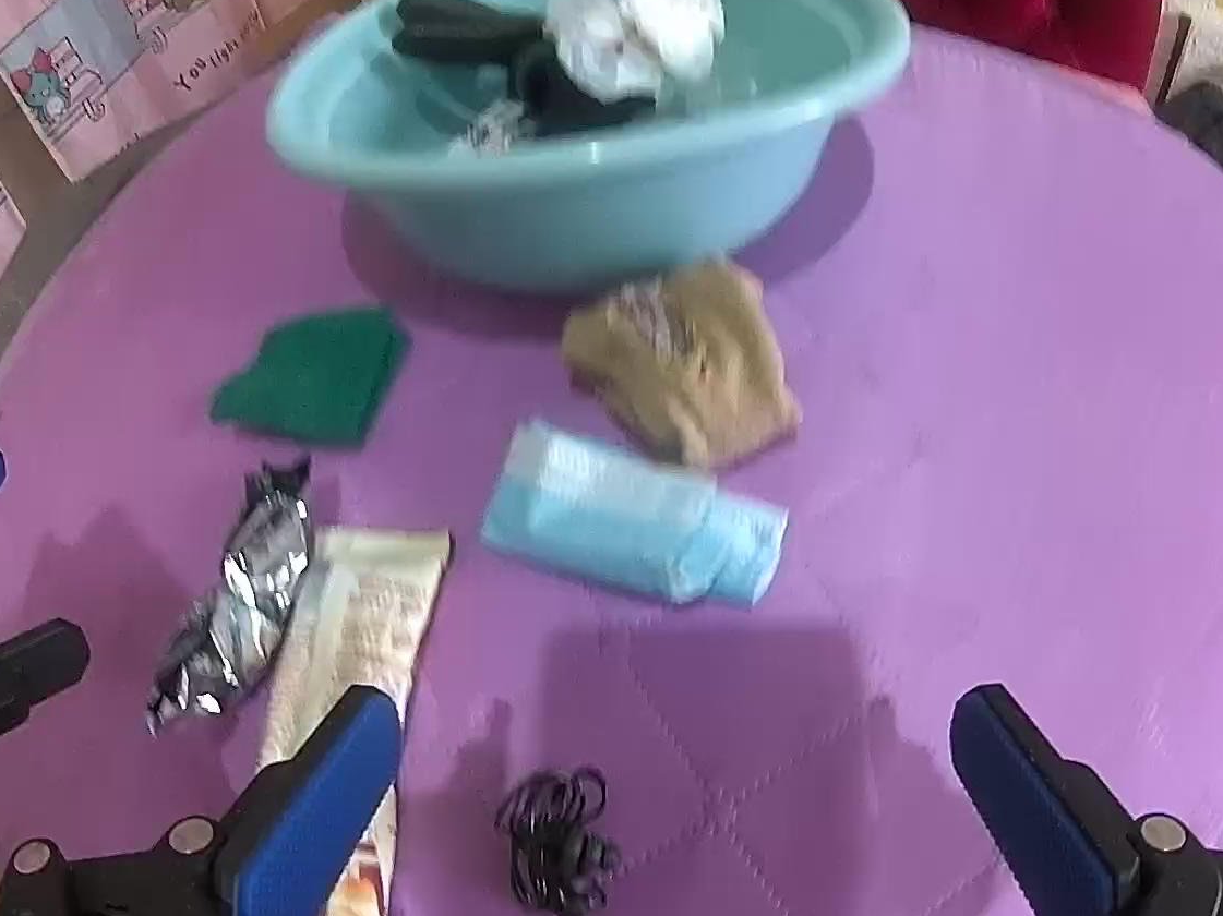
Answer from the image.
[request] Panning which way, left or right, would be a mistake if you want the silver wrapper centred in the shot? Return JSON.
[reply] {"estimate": "right"}
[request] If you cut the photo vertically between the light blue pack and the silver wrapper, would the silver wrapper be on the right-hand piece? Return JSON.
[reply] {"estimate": "no"}
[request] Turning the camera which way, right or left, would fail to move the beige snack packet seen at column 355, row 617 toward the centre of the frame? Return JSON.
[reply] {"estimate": "right"}
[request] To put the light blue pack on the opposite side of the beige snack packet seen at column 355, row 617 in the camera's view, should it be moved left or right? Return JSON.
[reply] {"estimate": "left"}
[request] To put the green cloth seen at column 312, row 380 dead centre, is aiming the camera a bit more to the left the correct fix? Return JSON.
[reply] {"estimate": "yes"}
